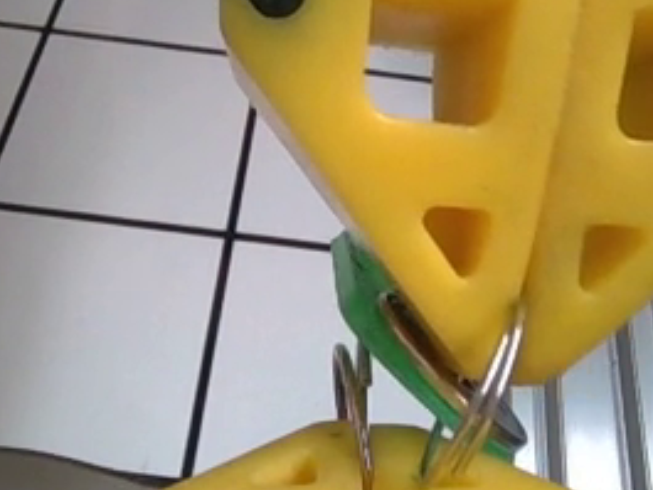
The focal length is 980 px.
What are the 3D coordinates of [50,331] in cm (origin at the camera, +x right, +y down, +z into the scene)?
(-9.9, 3.0, 35.7)

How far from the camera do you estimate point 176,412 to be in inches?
13.60

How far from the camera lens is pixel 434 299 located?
0.077 meters

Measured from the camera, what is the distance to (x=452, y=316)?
0.078 meters

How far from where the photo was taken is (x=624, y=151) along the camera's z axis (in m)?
0.073

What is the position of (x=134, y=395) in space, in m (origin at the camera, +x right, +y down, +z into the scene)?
(-0.066, 0.051, 0.347)

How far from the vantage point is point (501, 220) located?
0.243ft

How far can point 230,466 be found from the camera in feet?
0.278

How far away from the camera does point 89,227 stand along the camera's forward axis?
383 mm

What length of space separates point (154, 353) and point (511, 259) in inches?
11.54

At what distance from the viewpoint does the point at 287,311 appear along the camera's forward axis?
1.218ft

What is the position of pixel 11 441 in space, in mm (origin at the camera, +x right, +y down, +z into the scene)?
(-104, 64, 334)

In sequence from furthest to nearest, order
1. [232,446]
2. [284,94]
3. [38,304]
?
[38,304] → [232,446] → [284,94]

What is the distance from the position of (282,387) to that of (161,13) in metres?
0.198

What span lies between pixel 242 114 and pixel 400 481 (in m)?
0.354

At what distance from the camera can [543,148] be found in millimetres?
72

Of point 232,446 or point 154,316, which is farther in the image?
point 154,316

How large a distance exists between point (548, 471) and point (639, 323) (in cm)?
7.5

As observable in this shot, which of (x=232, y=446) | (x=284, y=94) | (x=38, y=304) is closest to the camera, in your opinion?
(x=284, y=94)

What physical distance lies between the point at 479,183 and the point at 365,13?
0.016 metres

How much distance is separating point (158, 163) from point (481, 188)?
0.342 metres

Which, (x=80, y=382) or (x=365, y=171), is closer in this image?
(x=365, y=171)

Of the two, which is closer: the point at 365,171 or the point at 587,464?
the point at 365,171
